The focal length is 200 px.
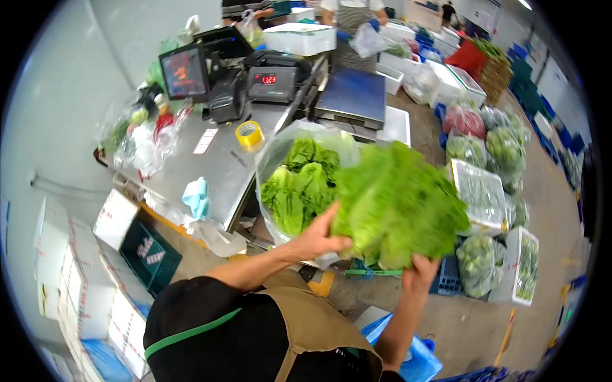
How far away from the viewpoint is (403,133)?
1402mm

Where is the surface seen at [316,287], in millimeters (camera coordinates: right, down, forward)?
(128, 646, 1238)

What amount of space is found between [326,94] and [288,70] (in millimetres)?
528

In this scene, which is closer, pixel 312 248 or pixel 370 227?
pixel 370 227

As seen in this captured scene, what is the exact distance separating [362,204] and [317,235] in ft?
0.28

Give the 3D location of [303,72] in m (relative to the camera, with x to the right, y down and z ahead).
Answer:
(0.029, -0.653, 0.919)

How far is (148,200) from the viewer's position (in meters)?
0.92

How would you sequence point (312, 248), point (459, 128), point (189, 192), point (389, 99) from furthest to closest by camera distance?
point (389, 99) > point (459, 128) > point (189, 192) > point (312, 248)

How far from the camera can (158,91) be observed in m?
1.19

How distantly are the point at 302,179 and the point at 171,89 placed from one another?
1102 millimetres

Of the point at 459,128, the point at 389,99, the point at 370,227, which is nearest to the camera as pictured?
the point at 370,227

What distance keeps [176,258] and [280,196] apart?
131.8 cm

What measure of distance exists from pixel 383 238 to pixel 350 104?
1106 millimetres

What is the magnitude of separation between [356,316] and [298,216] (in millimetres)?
968

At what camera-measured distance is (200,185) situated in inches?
28.00

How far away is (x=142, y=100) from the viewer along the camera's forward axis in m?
1.06

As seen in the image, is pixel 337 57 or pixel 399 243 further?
pixel 337 57

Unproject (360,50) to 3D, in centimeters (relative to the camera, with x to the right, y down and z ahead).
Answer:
(42.6, -97.0, 102.0)

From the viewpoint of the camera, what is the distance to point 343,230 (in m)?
0.28

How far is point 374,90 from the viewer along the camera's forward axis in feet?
4.08

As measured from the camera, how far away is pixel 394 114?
1483 mm

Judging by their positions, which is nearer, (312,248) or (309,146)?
(312,248)

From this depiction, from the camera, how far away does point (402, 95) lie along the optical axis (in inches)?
77.48
